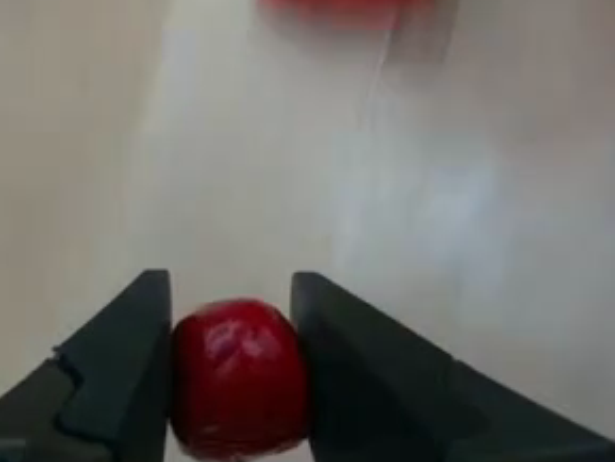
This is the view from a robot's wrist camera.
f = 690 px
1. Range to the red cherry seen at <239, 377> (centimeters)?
The camera sees the red cherry seen at <239, 377> at a depth of 8.8 cm.
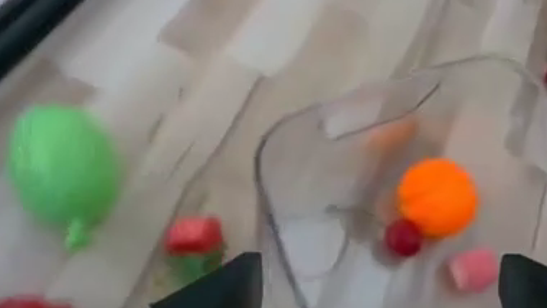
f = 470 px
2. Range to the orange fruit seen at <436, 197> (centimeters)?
The camera sees the orange fruit seen at <436, 197> at a depth of 27.5 cm.
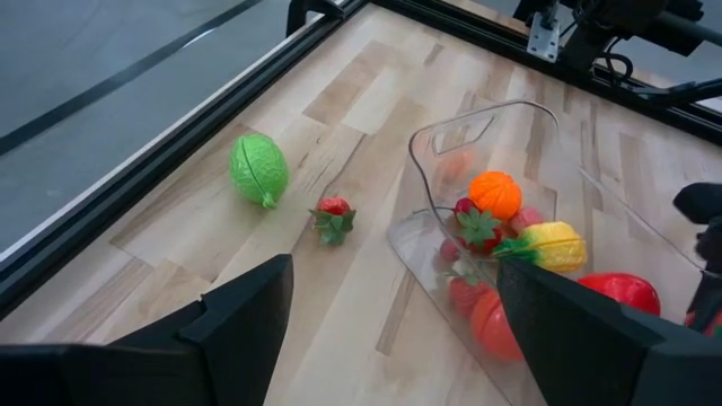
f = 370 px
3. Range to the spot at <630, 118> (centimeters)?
The camera sees the spot at <630, 118> at a depth of 57.5 cm.
